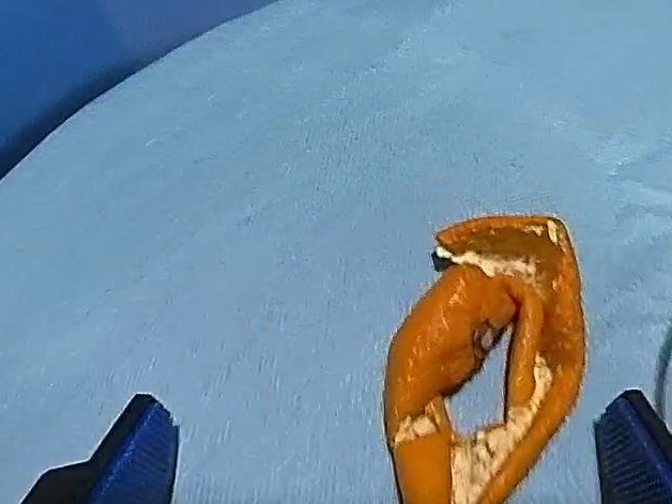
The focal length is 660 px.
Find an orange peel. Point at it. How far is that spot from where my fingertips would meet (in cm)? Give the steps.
Where the fingertips would meet: at (382, 413), depth ≈ 13.1 cm
Orange peel: at (510, 270), depth ≈ 13.4 cm
Ahead = object depth - fingertip depth = 13.4 - 13.1 = 0.3 cm
Right of the fingertips ≈ 2.6 cm
Down from the fingertips ≈ -2.9 cm
Straight-line distance = √(ahead² + right² + down²) = √(0.3² + 2.6² + (-2.9)²) = 3.9 cm
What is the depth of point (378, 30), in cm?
20.0
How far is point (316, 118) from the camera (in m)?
0.179
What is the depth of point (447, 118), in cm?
17.7
